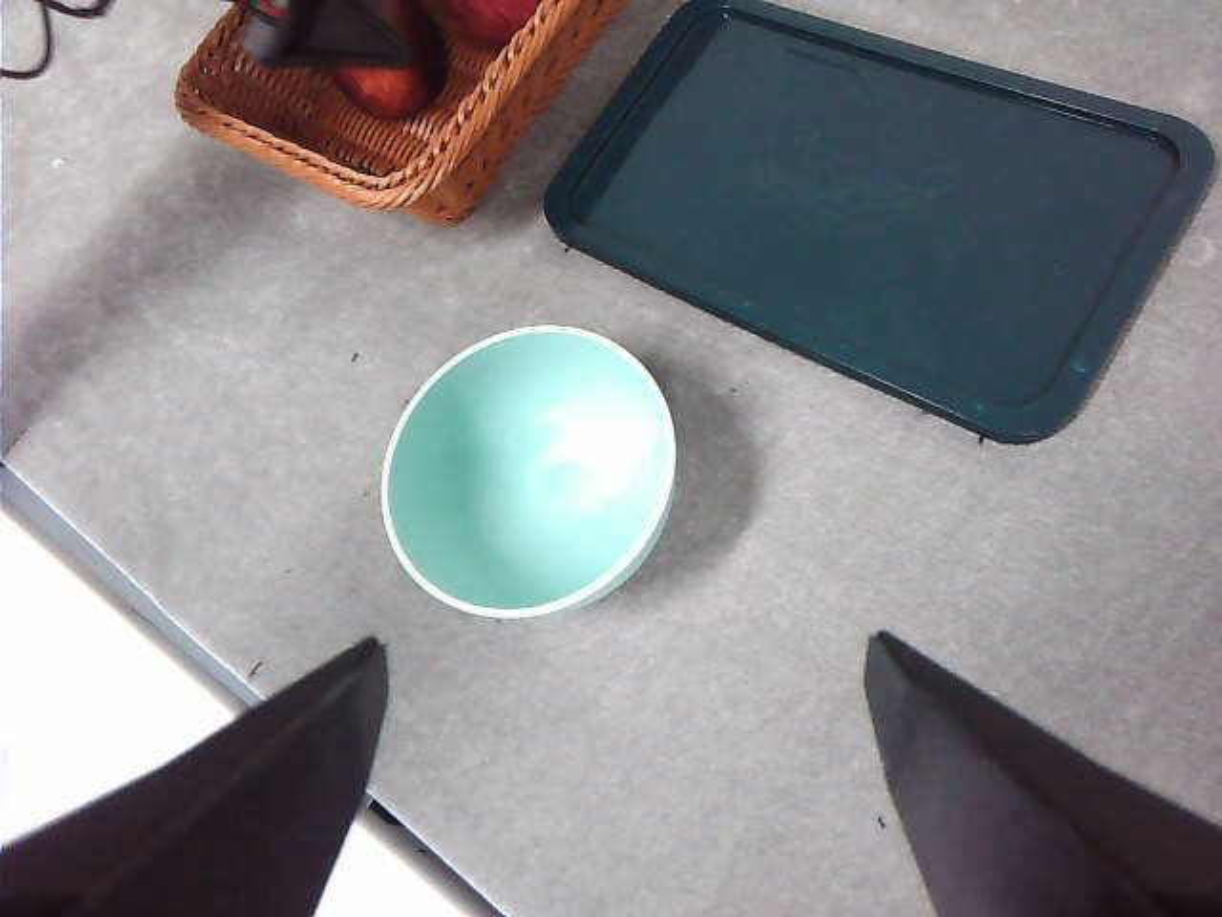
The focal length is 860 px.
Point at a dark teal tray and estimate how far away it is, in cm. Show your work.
Pixel: (948, 228)
Opposite edges: (631, 76), (1138, 302)
Span in the image = √((1138 - 631)² + (302 - 76)²) = 555 px
Real span ≈ 26.8 cm
Distance from the camera = focal length × real span / span in the image = 860 × 26.8 / 555 = 41.5 cm
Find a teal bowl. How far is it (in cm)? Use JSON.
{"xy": [527, 472], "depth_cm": 38.5}
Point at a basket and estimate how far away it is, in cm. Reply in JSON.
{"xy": [430, 163], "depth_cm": 39.4}
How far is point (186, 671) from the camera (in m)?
0.40
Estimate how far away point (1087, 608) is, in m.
0.31
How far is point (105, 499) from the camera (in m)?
0.45
